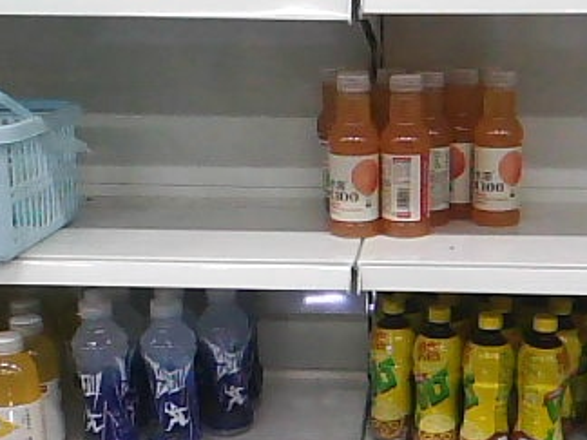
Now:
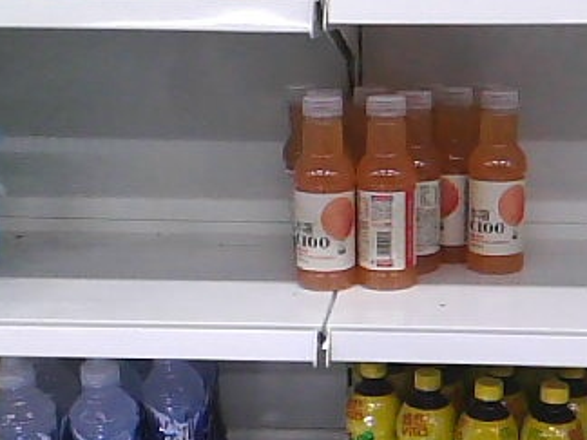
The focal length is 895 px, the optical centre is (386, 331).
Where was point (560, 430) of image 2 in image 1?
[550, 353]
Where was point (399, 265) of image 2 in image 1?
[416, 216]
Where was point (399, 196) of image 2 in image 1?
[416, 158]
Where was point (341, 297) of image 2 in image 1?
[367, 243]
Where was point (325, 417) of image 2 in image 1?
[347, 357]
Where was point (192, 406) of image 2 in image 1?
[239, 340]
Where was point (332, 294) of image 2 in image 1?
[360, 240]
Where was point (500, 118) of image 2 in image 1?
[501, 95]
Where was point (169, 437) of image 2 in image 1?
[220, 365]
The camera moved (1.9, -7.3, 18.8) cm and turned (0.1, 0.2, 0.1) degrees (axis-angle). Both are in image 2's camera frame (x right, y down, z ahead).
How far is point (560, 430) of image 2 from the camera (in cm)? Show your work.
In image 1: (550, 353)
Lens distortion: small
Without the rotation = (550, 353) rotated by (-0.1, -0.2, -0.1) degrees = (547, 354)
Shift in y = 354 - 430 = -76 px
Pixels from centre = 354 - 331 = 23 px
Depth = (focal length · move down - pixels from centre · move ahead) / shift = (895 · (-7.3) - 23 · 18.8) / (-76) = (-6533.5 - 432.4) / (-76) = -6965.9 / (-76) = 91.7 cm
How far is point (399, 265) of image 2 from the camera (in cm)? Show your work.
In image 1: (416, 216)
Lens distortion: small
Without the rotation = (416, 216) rotated by (-0.1, -0.2, -0.1) degrees = (413, 218)
Shift in y = 218 - 265 = -47 px
Pixels from centre = 218 - 331 = -113 px
Depth = (focal length · move down - pixels from centre · move ahead) / shift = (895 · (-7.3) - (-113) · 18.8) / (-47) = (-6533.5 - (-2124.4)) / (-47) = -4409.1 / (-47) = 93.8 cm
